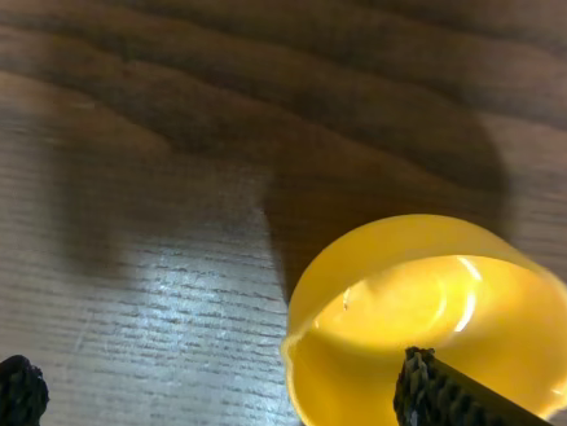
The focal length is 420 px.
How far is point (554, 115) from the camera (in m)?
0.107
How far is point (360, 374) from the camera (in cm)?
12.2
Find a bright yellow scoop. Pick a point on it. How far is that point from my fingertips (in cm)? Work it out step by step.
Where the fingertips would meet: at (217, 383), depth ≈ 9.5 cm
Bright yellow scoop: at (418, 282), depth ≈ 11.6 cm
Forward = object depth - fingertip depth = 11.6 - 9.5 = 2.1 cm
Right of the fingertips ≈ 5.5 cm
Down from the fingertips ≈ -2.0 cm
Straight-line distance = √(forward² + right² + down²) = √(2.1² + 5.5² + (-2.0)²) = 6.2 cm
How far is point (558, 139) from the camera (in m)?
0.109
